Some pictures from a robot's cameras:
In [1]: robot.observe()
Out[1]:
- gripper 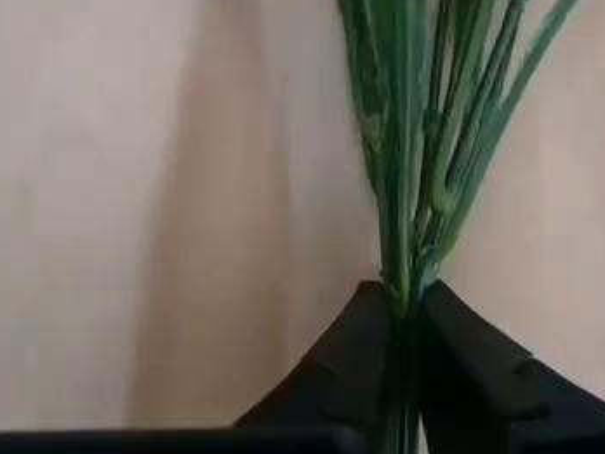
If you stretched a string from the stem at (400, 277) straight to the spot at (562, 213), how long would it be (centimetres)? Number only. 3.0
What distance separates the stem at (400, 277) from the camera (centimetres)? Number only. 9.2
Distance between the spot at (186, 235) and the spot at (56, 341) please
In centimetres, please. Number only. 2.7
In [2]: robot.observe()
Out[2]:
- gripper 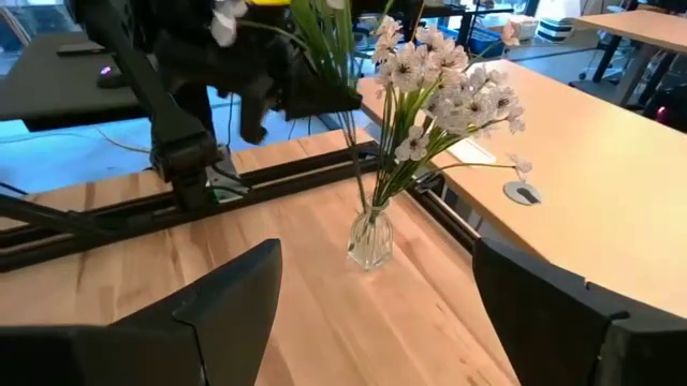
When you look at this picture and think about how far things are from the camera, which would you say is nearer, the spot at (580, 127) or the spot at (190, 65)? spot at (190, 65)
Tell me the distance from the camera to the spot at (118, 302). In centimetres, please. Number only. 45.4
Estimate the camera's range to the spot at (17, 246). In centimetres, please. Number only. 50.8
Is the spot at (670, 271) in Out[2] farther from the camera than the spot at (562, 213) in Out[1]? yes
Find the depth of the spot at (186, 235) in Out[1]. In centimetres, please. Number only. 9.5
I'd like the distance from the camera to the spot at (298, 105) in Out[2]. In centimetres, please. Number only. 35.4
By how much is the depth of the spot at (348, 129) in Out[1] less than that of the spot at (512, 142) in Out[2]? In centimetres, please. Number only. 76.0
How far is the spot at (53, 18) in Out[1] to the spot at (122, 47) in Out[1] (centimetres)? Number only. 1.2
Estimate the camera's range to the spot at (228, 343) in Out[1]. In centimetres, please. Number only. 9.4
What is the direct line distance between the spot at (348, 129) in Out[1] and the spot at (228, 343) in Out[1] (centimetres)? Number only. 4.1
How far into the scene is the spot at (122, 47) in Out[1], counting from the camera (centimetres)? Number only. 9.6
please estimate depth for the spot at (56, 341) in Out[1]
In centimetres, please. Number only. 9.6
